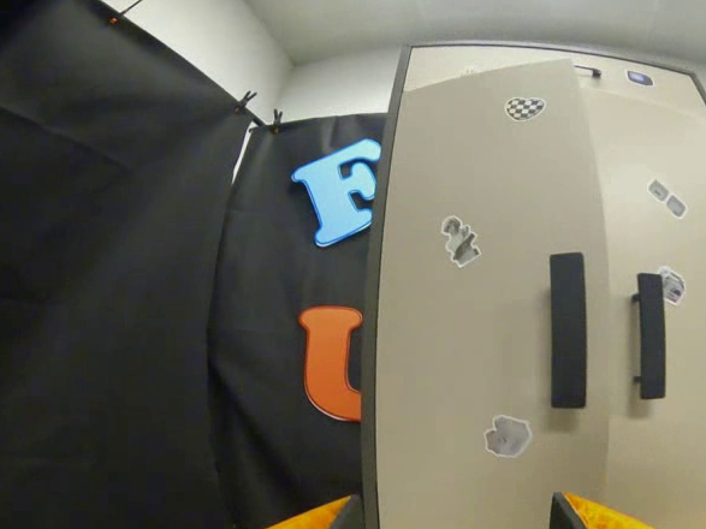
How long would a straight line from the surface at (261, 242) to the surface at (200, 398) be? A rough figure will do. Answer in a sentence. The segment joining the surface at (261, 242) and the surface at (200, 398) has a length of 51 cm.
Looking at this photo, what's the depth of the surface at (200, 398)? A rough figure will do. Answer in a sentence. In camera coordinates, the surface at (200, 398) has a depth of 90 cm.
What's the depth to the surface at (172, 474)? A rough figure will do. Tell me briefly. The surface at (172, 474) sits 75 cm from the camera.
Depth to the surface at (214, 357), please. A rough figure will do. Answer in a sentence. The z-distance from the camera to the surface at (214, 357) is 96 cm.
